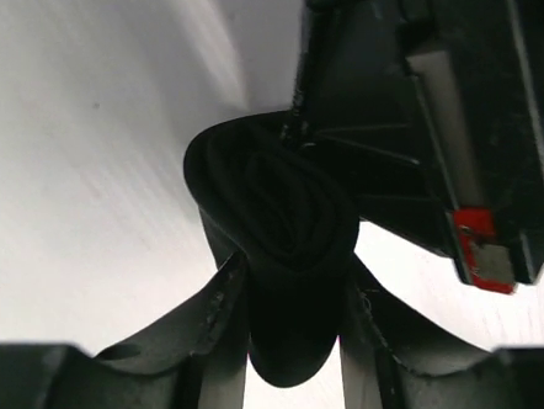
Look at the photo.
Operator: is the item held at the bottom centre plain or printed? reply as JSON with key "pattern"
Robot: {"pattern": "plain"}
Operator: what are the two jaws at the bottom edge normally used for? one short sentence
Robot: They're used to grip and hold objects.
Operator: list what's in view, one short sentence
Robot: A rolled or folded black item, two dark gripper fingers, and a black structure with a red part, over a pale surface.
Operator: In a straight line, how far is the point near (273, 213) from the fingertips? Roughly is fine. Tell me briefly.
Robot: approx 0.02 m
